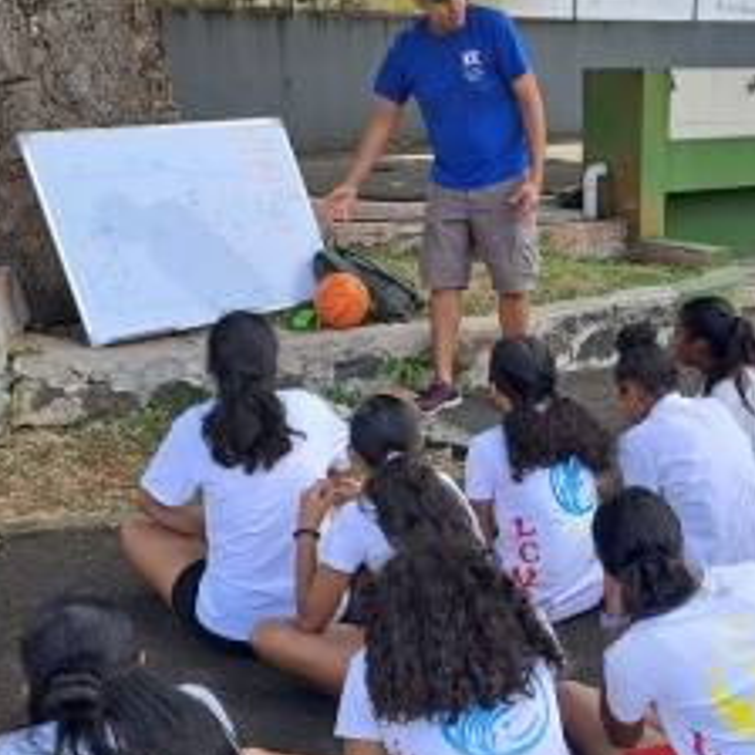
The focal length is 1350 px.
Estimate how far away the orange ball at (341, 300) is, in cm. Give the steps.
Edge pixels: (312, 302), (371, 302)
Actual size ≈ 28.1 cm
Size in the image = 371 − 312 = 59 px
Depth = focal length × actual size / size in the image = 1350 × 28.1 / 59 = 643.0 cm
